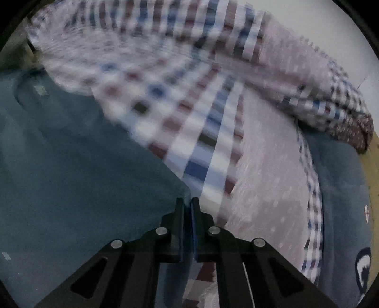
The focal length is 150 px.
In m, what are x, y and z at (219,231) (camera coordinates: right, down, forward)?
(0.018, 0.036, 0.073)

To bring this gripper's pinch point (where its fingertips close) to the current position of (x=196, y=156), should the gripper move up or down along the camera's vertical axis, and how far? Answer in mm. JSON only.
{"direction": "up", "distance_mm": 46}

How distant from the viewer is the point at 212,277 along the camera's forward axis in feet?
0.359

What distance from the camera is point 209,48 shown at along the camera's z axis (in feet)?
0.884

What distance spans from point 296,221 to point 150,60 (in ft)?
1.344

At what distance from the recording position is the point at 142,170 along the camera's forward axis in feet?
0.405

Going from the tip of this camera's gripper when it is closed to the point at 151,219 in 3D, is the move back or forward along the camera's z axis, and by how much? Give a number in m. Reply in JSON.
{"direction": "back", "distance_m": 0.023}

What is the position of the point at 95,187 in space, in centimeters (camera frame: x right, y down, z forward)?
(-7.2, 1.8, 9.8)

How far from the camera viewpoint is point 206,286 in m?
0.103

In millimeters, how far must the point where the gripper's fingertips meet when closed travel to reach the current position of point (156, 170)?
42

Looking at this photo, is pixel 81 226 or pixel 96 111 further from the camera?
pixel 96 111

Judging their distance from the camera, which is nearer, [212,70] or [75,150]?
[75,150]

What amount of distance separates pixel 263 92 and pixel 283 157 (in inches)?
7.43

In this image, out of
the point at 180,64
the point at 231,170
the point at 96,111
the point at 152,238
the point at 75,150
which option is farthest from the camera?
the point at 180,64

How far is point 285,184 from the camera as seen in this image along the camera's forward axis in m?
0.217

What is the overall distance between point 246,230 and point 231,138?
13.1cm

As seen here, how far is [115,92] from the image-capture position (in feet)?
0.519

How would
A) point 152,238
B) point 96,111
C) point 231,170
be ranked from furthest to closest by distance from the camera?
1. point 231,170
2. point 96,111
3. point 152,238

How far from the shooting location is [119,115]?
0.497 feet

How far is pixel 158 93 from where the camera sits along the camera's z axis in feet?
0.634

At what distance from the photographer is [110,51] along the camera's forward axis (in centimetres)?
20.4

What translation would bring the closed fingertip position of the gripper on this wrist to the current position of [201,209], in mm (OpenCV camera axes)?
(13, 8, 10)

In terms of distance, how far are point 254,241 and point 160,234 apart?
0.050 meters

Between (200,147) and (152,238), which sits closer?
(152,238)

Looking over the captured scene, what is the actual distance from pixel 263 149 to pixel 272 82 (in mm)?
210

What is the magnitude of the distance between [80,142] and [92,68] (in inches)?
6.36

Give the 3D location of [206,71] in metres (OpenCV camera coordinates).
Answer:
(0.045, -0.215, 0.284)
